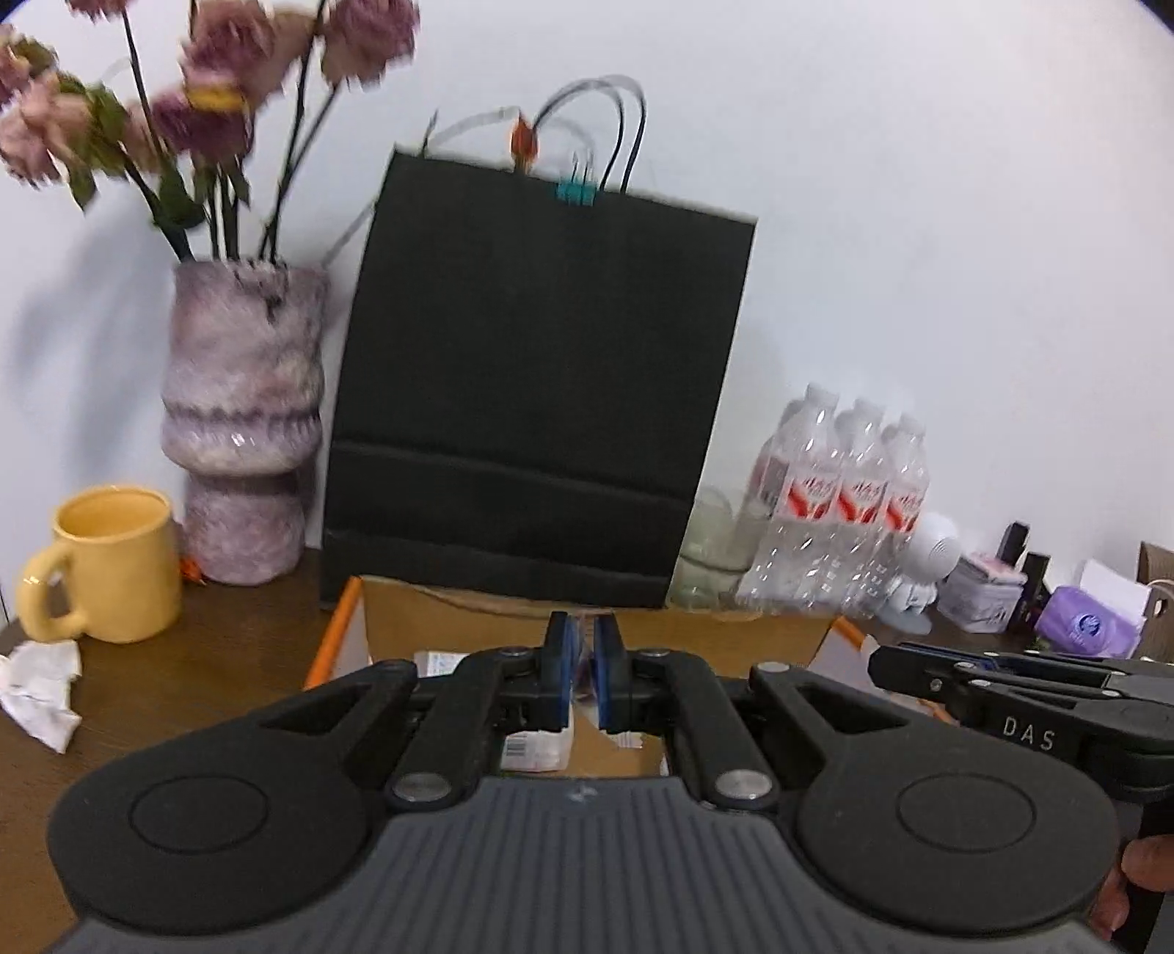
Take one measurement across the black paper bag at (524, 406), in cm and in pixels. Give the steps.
Actual span ≈ 24.7 cm
Endpoints: (342, 370), (707, 442)
Span in the image = √((707 - 342)² + (442 - 370)²) = 372 px
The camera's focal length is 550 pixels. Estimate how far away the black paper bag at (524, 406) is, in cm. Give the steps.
Depth = focal length · actual span / span in the image = 550 · 24.7 / 372 = 36.5 cm
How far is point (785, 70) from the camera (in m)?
0.385
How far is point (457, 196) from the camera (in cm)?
31.0
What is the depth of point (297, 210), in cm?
37.5
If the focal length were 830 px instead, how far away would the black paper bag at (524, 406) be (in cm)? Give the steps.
Depth = focal length · actual span / span in the image = 830 · 24.7 / 372 = 55.1 cm
